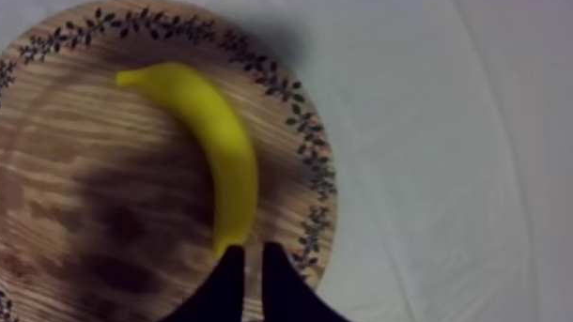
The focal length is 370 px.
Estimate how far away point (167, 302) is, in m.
0.254
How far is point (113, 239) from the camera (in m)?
0.241
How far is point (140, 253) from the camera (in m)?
0.248
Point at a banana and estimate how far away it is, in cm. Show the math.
Location: (213, 150)
Edges: (157, 65), (251, 229)
Apparent size = sqrt((251 - 157)**2 + (229 - 65)**2) = 189 px
Real size ~ 12.6 cm
Distance from the camera = focal length * real size / apparent size = 370 * 12.6 / 189 = 24.7 cm
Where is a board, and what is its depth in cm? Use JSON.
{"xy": [45, 183], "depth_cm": 22.5}
